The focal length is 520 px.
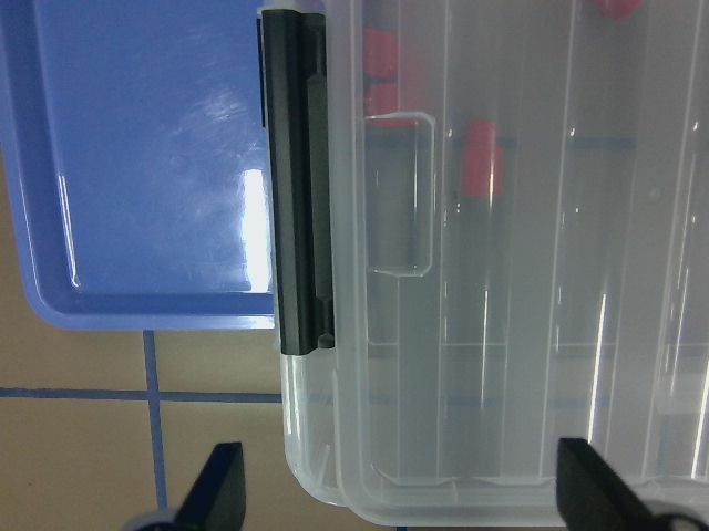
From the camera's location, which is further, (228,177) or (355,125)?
(228,177)

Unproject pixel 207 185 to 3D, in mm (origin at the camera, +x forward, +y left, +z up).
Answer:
(441, 133, 67)

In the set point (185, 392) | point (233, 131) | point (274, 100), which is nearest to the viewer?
point (274, 100)

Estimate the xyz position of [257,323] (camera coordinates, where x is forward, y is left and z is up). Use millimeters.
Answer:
(444, 91, -51)

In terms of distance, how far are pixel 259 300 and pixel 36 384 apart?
0.244 metres

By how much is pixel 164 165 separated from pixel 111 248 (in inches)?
3.59

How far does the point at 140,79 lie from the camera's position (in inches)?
16.46

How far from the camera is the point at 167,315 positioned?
446 millimetres

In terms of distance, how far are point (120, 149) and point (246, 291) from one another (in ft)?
0.523

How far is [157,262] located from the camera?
1.512ft

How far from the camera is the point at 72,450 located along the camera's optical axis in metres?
0.518

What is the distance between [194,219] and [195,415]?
0.637 ft

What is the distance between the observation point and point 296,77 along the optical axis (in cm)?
24.8

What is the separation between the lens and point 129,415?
505mm

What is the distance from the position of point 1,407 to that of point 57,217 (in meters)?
0.210

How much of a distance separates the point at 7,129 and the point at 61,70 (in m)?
0.065

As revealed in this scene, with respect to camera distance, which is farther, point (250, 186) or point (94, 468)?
point (94, 468)

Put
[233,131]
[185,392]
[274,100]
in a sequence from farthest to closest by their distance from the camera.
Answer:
[185,392] → [233,131] → [274,100]

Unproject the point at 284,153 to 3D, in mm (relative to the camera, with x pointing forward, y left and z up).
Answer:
(253, 39, 54)

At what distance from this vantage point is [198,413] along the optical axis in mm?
502

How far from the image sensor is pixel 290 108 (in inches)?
9.83

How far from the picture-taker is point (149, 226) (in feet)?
1.483
